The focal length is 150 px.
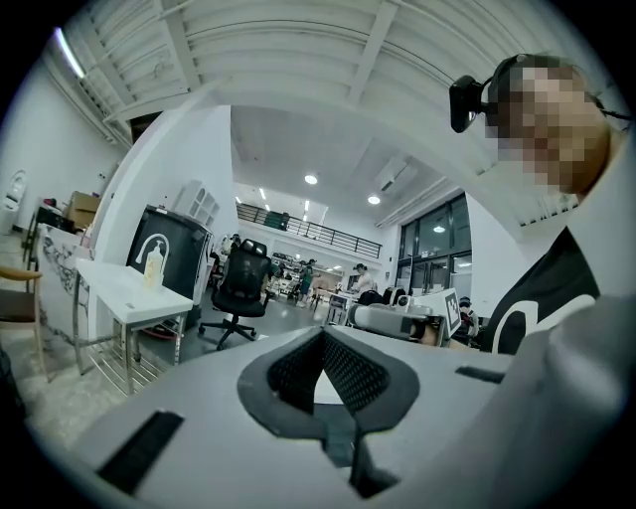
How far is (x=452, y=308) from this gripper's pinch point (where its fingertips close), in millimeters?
208

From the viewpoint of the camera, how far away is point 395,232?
6288 mm

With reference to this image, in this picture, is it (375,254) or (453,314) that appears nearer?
(453,314)

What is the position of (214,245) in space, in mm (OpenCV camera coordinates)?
(-2692, -183, 3366)

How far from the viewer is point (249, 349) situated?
71 mm

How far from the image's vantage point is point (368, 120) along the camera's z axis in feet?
3.69

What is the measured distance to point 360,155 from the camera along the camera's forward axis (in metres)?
4.65

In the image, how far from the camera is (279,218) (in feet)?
22.45

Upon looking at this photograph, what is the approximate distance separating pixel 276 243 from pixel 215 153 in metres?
4.49

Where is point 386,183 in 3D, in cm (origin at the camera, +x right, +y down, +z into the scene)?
(230.5, -240.7, 473.7)

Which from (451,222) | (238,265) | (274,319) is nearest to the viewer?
(238,265)

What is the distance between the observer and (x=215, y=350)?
3.375 ft

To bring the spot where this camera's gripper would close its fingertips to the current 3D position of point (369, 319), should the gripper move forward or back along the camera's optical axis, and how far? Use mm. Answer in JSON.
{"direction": "forward", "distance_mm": 37}

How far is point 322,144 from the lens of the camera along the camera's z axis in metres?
4.52

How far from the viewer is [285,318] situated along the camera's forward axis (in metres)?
2.90

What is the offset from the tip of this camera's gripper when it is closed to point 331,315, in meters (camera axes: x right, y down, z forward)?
(0.305, 1.686, 3.815)

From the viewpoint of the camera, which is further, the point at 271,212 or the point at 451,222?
the point at 271,212

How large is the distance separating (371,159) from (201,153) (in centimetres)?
503.2

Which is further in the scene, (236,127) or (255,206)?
(255,206)

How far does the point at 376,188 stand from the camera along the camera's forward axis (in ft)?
19.34

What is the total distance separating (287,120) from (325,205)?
3980mm

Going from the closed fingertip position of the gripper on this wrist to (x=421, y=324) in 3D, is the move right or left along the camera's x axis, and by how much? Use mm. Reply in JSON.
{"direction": "right", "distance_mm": 126}

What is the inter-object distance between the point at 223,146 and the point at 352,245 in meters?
5.96

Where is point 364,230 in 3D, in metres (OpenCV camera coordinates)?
(2.169, -1.087, 7.167)

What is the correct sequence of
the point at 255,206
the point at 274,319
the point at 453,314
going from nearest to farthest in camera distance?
1. the point at 453,314
2. the point at 274,319
3. the point at 255,206

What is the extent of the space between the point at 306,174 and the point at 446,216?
222.44 inches

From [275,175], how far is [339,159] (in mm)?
2929
